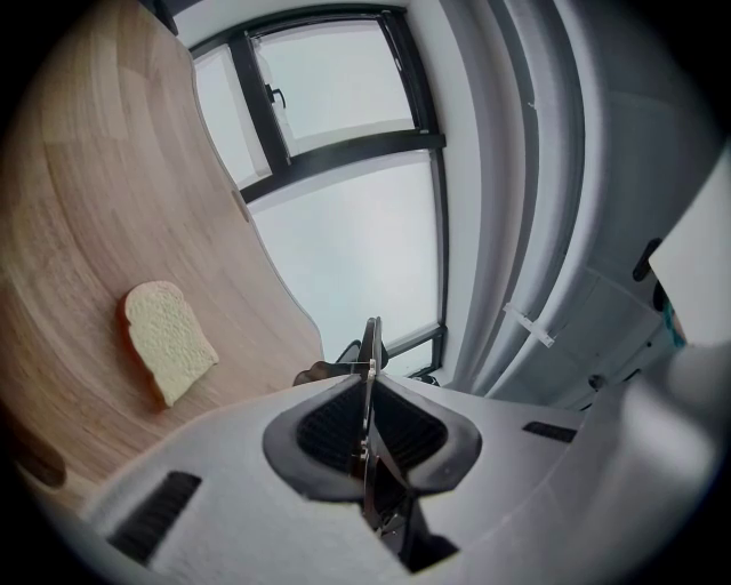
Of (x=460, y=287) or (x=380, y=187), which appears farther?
(x=460, y=287)

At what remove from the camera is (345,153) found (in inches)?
27.30

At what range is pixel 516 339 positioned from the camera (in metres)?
1.190

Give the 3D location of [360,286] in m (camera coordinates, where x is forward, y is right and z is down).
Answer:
(1.249, -0.043, -0.036)

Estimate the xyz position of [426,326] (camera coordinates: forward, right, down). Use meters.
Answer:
(1.779, 0.649, 0.379)

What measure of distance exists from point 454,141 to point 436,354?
7.219ft

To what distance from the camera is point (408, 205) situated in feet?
3.355

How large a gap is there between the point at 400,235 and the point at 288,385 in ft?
3.465

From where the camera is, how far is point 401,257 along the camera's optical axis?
48.21 inches

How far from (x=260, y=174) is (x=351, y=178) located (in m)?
0.469

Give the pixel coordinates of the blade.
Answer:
(368, 342)

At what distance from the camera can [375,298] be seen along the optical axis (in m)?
1.355

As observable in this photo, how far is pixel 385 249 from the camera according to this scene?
1151mm

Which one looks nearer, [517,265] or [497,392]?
[517,265]

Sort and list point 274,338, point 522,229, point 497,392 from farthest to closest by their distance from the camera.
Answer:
point 497,392, point 522,229, point 274,338

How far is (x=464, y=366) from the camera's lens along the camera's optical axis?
6.315 ft

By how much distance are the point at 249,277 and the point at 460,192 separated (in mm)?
1130

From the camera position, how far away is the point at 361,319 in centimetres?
143.2
